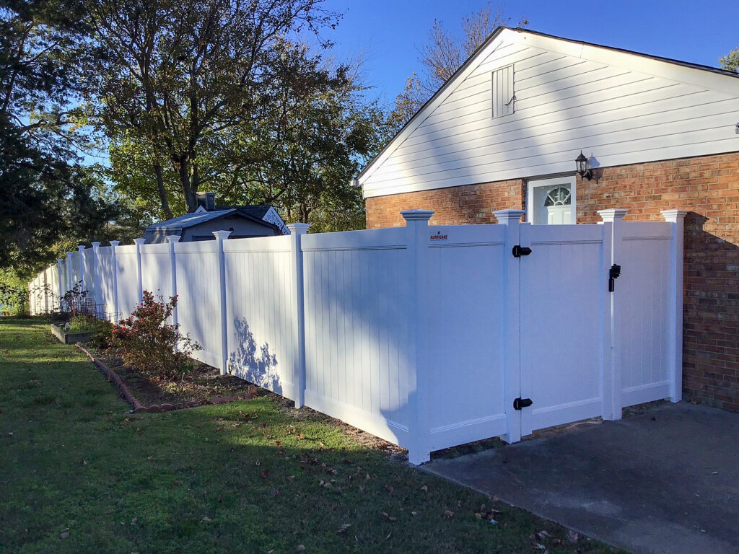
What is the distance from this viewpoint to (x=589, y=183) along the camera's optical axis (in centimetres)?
775

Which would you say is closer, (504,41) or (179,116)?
(504,41)

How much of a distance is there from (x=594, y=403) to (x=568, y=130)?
395 cm

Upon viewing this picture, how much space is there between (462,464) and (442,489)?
60cm

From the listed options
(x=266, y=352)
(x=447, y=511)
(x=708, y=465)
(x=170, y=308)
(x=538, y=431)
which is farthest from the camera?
(x=170, y=308)

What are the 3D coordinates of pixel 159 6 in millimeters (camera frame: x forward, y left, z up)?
(20734, 7543, 9724)

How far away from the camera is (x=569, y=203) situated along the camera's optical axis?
8.27 m

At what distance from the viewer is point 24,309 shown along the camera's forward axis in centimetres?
2328

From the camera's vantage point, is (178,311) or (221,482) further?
(178,311)

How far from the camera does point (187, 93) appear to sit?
2178cm

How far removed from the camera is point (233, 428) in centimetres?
575

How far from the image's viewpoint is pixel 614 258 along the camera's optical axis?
19.4 feet

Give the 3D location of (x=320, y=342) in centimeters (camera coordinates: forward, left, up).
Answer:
(614, 52, -70)

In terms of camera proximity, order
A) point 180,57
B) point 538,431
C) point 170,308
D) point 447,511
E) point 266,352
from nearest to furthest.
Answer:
point 447,511, point 538,431, point 266,352, point 170,308, point 180,57

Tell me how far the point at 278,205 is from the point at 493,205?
22243mm

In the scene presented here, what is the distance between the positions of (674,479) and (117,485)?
4210 mm

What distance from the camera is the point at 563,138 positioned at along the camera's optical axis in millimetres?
8031

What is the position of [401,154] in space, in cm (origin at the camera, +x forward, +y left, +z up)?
(1127, -63, 239)

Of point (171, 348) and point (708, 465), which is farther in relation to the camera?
point (171, 348)

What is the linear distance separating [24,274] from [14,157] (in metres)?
11.0

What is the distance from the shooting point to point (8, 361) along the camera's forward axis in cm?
955

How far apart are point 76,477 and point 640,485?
14.0 ft

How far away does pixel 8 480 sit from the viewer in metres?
4.39
